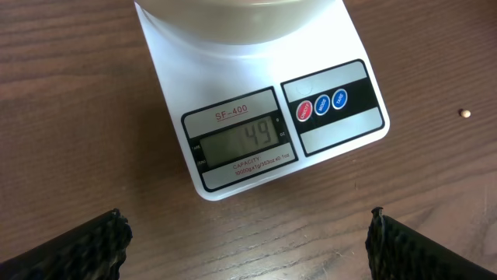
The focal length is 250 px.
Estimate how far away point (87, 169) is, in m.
0.176
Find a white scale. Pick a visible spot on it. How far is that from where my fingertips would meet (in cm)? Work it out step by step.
Where the fingertips would meet: pixel (247, 229), depth ≈ 9.5 cm
White scale: pixel (275, 101), depth ≈ 17.5 cm
Forward = object depth - fingertip depth = 17.5 - 9.5 = 8.0 cm
Right of the fingertips ≈ 1.8 cm
Down from the fingertips ≈ -6.1 cm
Total distance = √(forward² + right² + down²) = √(8.0² + 1.8² + (-6.1)²) = 10.2 cm
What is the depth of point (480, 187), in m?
0.201
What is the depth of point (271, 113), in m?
0.174
